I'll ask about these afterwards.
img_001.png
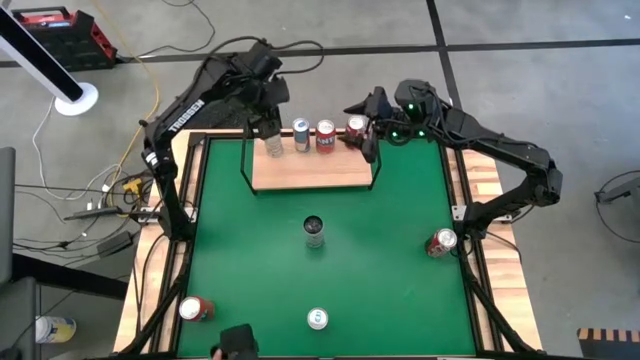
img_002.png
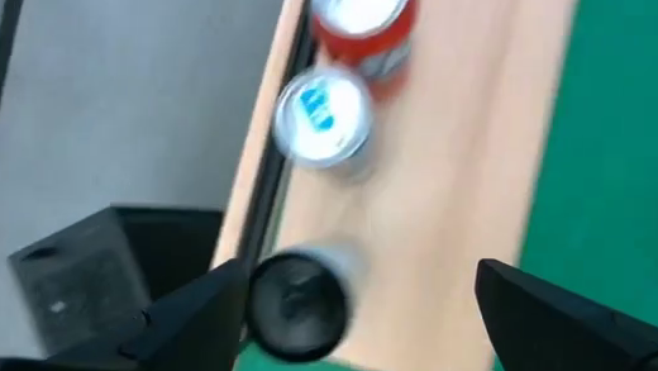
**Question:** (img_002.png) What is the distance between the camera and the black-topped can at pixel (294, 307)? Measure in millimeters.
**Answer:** 179

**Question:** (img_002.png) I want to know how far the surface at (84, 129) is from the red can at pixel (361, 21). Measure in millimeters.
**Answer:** 1433

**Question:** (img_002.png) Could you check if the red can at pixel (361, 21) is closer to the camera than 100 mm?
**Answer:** No

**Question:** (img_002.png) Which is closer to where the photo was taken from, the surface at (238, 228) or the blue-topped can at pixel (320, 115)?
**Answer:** blue-topped can at pixel (320, 115)

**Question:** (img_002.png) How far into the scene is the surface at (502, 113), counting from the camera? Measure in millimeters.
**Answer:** 328

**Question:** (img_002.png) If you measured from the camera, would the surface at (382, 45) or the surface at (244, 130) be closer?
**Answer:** surface at (382, 45)

